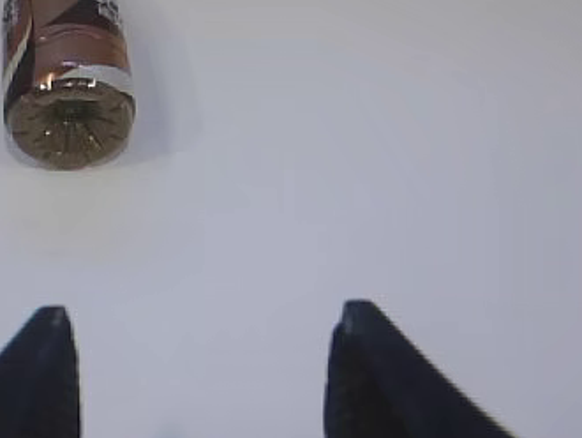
Depth estimate for pixel (240, 16), please. around 0.468 m
What's the z-distance of pixel (182, 246) from the camera? around 0.382 m
From this vantage point, how far off is pixel (565, 105)? around 0.459 m
Compare the depth of pixel (332, 119) and pixel (41, 391); which is closer to the camera? pixel (41, 391)
What is the depth value of pixel (71, 18)? around 0.371 m
What's the depth to pixel (387, 430)? around 0.093 m
